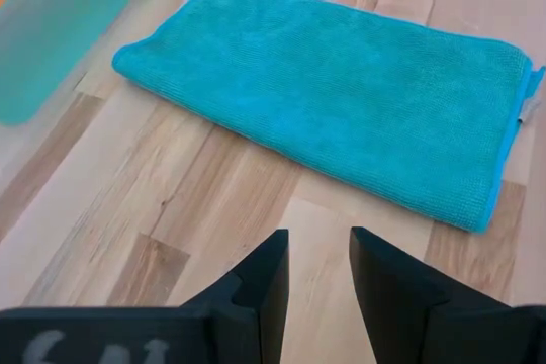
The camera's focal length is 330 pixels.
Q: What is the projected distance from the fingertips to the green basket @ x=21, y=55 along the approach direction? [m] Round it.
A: About 0.20 m.
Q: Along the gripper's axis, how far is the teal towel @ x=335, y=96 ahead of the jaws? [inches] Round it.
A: About 6 in.
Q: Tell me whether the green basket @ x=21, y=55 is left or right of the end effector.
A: Left.
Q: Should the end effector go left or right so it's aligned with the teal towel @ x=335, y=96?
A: Right.
